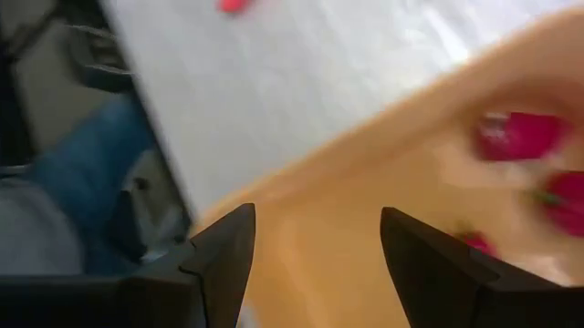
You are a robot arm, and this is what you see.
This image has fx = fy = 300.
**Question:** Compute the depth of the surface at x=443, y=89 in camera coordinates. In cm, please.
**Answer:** 11.5 cm

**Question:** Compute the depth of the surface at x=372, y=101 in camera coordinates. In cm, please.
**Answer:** 19.8 cm

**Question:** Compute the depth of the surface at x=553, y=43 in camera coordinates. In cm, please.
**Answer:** 10.9 cm

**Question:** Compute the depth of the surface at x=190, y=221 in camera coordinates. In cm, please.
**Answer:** 25.6 cm

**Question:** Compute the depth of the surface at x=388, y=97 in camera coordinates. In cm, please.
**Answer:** 19.4 cm

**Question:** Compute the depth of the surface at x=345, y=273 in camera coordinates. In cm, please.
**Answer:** 20.0 cm

